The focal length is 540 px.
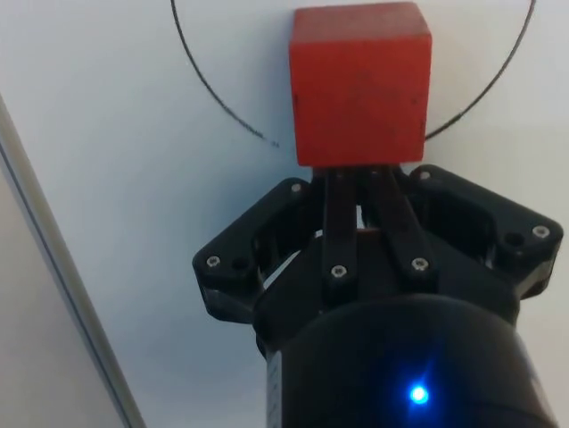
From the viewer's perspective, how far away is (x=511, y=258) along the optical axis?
6.18 inches

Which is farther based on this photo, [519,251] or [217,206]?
[217,206]

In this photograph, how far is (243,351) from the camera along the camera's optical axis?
1.181ft

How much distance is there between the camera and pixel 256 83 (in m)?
0.25

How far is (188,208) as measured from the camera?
290 mm

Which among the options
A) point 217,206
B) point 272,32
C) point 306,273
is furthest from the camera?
point 217,206

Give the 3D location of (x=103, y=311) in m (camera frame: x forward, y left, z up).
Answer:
(0.340, 0.113, -0.061)

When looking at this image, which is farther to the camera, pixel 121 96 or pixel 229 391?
pixel 229 391

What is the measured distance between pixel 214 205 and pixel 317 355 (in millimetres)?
181

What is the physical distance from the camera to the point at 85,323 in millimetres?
348

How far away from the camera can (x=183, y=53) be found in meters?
0.24

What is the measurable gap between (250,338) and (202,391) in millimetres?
72

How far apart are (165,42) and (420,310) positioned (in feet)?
0.58

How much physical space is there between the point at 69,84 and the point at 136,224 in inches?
3.18

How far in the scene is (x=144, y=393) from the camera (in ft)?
1.29

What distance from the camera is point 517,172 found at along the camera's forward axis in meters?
0.27

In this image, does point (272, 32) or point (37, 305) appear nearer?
point (272, 32)

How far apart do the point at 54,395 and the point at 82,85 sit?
0.25m

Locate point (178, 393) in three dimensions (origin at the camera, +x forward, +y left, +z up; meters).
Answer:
(0.393, 0.076, -0.130)

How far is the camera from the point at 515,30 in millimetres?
228

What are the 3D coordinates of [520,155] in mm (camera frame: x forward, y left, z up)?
(261, -112, 28)

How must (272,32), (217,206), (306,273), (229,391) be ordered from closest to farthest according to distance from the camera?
(306,273) → (272,32) → (217,206) → (229,391)

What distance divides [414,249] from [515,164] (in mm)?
144
